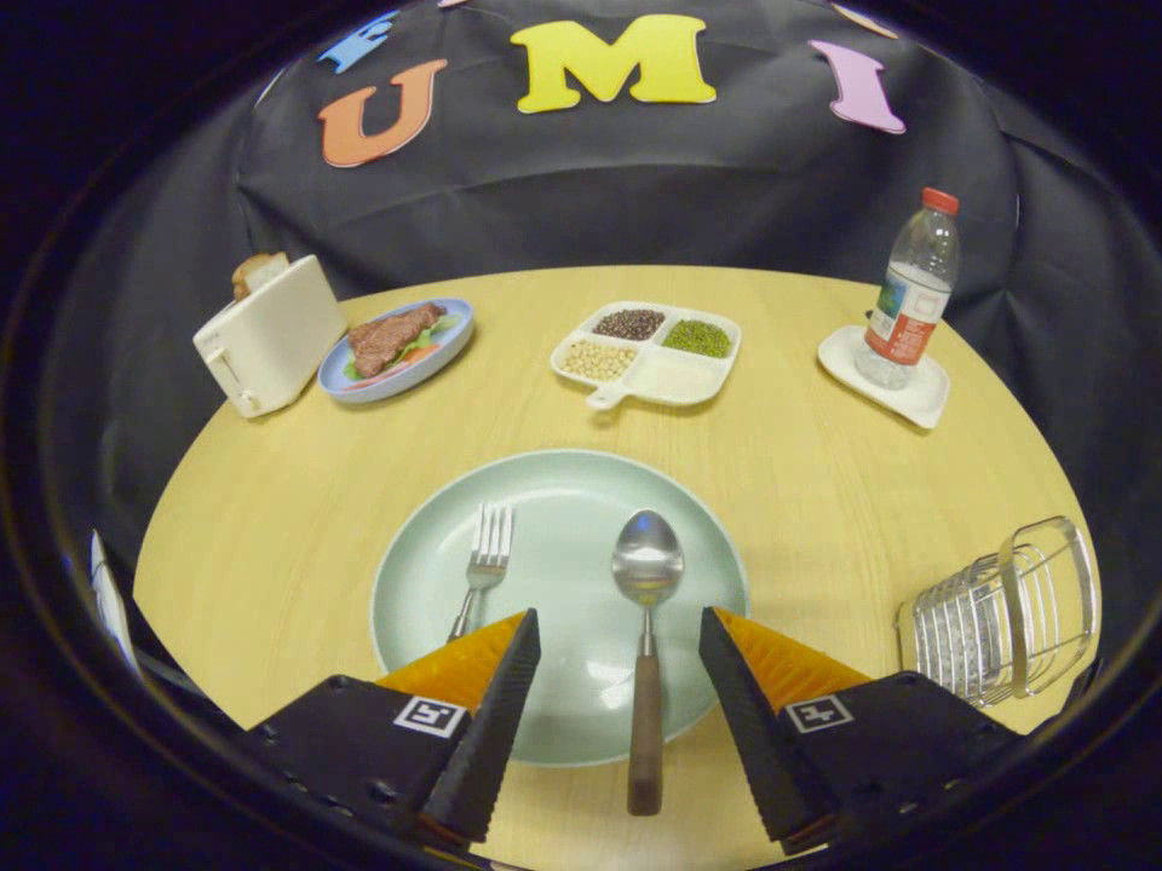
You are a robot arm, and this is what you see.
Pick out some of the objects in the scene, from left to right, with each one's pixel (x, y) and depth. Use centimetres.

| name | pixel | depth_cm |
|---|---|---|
| cooked steak | [374, 345] | 35.5 |
| blue oval plate | [430, 353] | 33.4 |
| silver fork | [489, 557] | 20.8 |
| light green plate | [571, 506] | 23.5 |
| spoon with brown handle | [646, 560] | 19.8 |
| white divided tray | [657, 374] | 32.7 |
| clear plastic bottle | [914, 294] | 24.2 |

